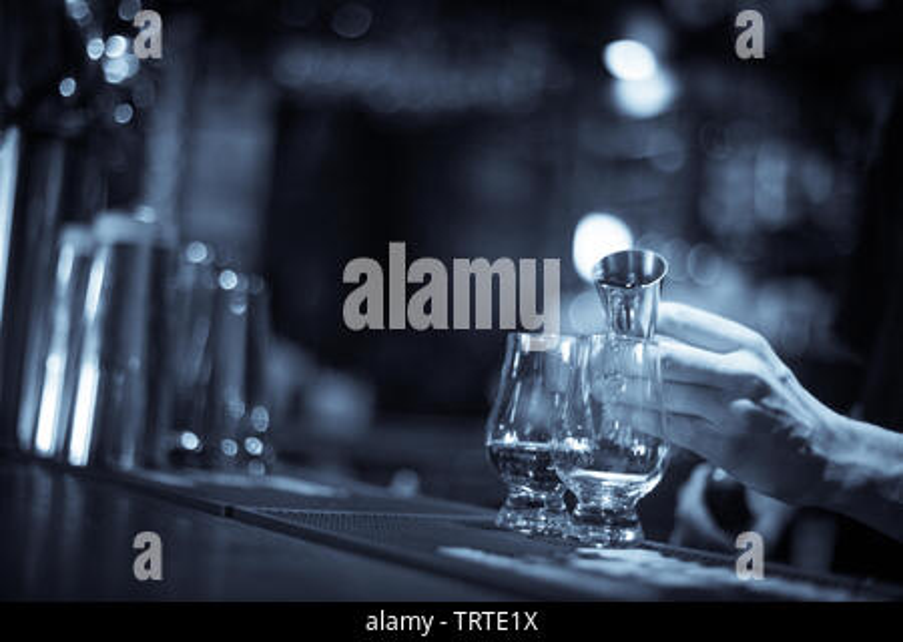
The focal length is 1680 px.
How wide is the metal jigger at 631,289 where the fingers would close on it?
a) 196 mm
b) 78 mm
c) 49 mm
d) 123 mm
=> c)
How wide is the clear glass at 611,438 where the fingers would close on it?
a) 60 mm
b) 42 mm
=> a)
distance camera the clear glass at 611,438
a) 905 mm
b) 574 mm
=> a)
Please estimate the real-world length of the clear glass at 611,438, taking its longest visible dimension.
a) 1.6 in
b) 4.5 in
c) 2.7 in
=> b)
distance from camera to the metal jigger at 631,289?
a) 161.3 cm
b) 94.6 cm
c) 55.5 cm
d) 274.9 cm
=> b)
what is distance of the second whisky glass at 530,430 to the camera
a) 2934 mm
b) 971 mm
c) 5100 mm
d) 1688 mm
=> b)
